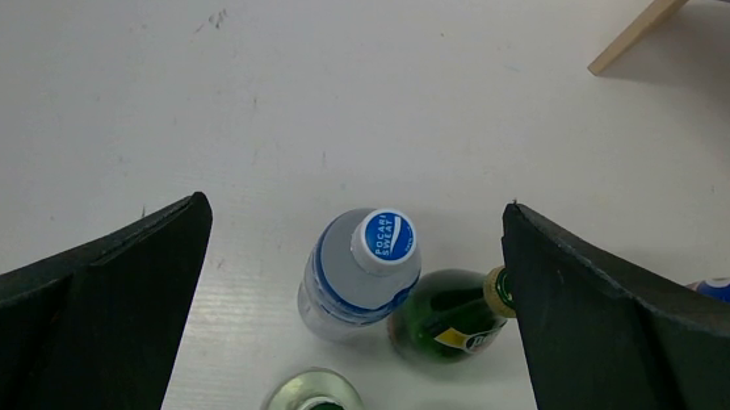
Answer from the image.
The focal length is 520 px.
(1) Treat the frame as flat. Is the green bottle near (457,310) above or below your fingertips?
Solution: below
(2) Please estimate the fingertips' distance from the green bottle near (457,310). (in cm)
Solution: 20.1 cm
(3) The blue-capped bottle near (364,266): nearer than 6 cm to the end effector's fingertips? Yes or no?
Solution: no
